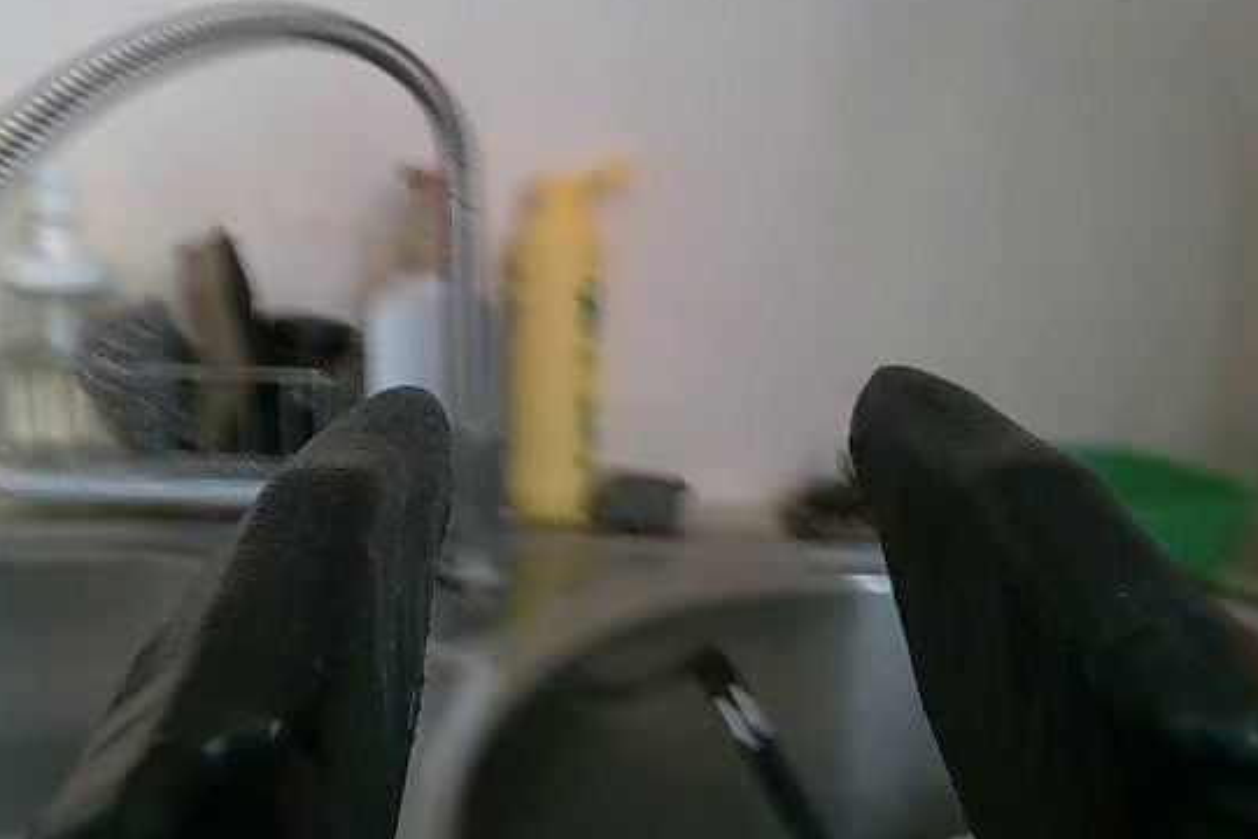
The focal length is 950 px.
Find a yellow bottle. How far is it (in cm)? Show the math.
Position in the image: (555, 346)
Opposite edges: (533, 521), (571, 174)
Size in pixels = sqrt((571 - 533)^2 + (521 - 174)^2) = 349 px
Physical size: about 18.8 cm
Depth = focal length * physical size / size in pixels = 950 * 18.8 / 349 = 51.2 cm
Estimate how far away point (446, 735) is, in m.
0.319
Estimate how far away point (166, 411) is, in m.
0.485
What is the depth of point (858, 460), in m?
0.103
